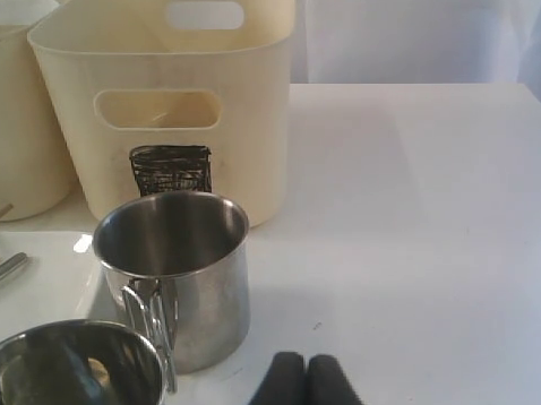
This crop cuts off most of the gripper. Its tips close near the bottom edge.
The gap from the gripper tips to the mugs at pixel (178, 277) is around 0.197 m.
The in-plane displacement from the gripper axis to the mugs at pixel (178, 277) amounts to 0.067 m left and 0.052 m down.
